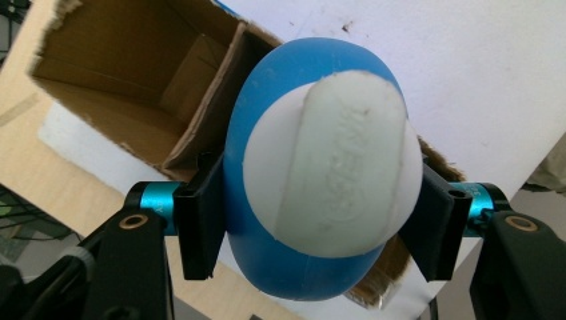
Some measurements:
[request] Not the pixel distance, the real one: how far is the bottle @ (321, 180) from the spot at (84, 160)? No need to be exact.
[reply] About 383mm
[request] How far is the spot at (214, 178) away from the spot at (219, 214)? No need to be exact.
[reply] About 12mm
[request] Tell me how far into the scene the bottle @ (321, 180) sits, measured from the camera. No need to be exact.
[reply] About 63mm
